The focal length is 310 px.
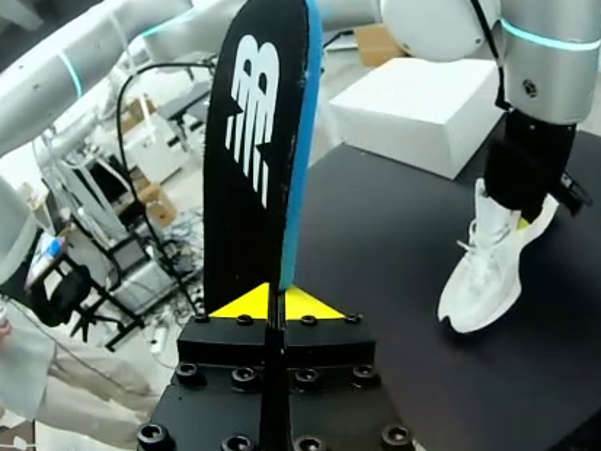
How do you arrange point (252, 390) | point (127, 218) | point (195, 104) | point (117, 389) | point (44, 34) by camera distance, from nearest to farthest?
point (252, 390), point (117, 389), point (127, 218), point (195, 104), point (44, 34)

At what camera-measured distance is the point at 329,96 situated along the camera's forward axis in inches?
128.18

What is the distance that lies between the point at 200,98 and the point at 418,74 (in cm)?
241.1

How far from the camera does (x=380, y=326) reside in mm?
457

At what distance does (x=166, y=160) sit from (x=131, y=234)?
6.605ft

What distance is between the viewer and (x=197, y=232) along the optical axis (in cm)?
219.5

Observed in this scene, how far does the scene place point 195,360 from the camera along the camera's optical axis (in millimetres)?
82

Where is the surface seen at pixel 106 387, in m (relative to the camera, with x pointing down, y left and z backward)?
(0.669, 0.714, -0.903)

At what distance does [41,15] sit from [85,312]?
4.212m

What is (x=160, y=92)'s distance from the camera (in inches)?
147.16

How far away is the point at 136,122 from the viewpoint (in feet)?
11.659

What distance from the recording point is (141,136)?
3.220 m

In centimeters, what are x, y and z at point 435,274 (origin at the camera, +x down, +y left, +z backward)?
(8.7, -22.3, -47.4)

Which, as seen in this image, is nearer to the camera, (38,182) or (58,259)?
(58,259)

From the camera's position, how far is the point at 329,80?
11.951ft

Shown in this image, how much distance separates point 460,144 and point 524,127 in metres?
0.354

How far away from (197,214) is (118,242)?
2.663 feet

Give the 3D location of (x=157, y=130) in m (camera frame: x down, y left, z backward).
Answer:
(-1.103, 1.709, -3.277)

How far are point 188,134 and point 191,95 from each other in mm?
448

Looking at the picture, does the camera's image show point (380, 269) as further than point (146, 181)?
No

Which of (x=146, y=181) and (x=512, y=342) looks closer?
(x=512, y=342)

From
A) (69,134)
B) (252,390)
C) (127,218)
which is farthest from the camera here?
(127,218)

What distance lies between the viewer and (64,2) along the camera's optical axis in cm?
253.2
